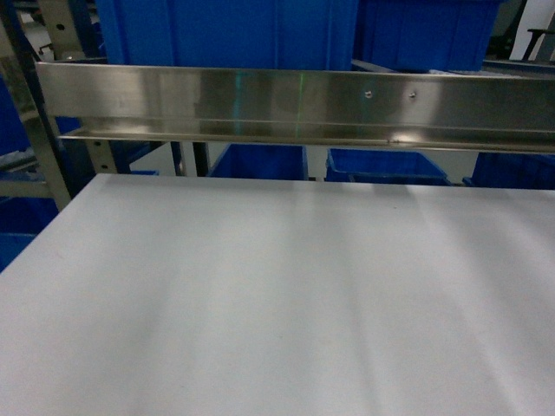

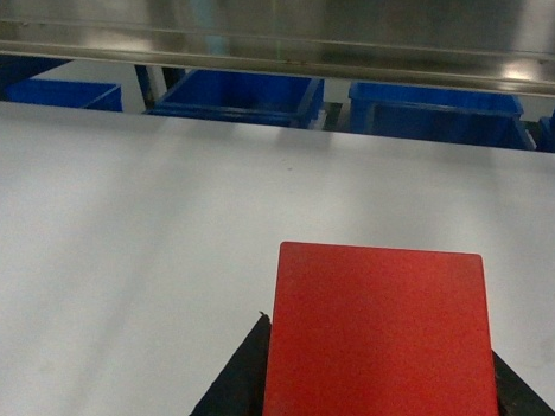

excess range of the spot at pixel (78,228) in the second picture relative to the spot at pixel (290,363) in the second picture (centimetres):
34.6
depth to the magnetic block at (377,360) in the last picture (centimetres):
7.2
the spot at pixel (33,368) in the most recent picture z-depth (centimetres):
32.1
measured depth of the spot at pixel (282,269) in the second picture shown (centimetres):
8.1
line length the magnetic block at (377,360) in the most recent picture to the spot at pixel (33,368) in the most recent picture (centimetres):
31.6
